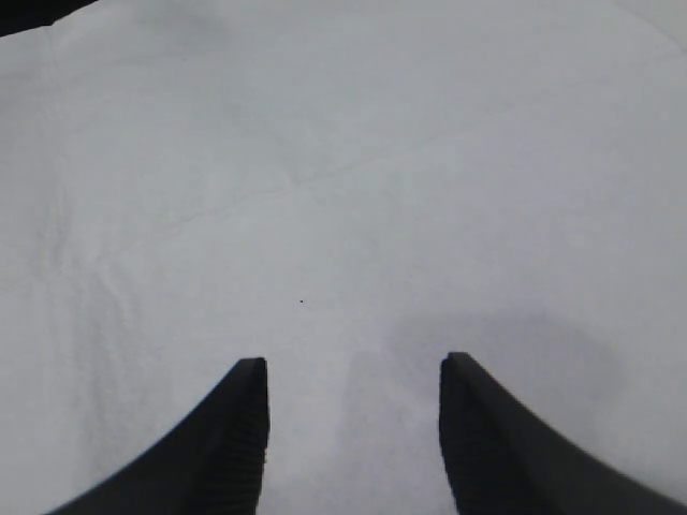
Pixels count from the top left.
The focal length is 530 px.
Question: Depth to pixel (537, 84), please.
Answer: about 30.3 cm

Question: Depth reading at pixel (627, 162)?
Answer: about 26.4 cm

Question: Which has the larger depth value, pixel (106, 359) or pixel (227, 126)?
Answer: pixel (227, 126)

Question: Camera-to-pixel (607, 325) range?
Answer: about 21.4 cm

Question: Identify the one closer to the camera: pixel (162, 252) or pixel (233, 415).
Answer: pixel (233, 415)

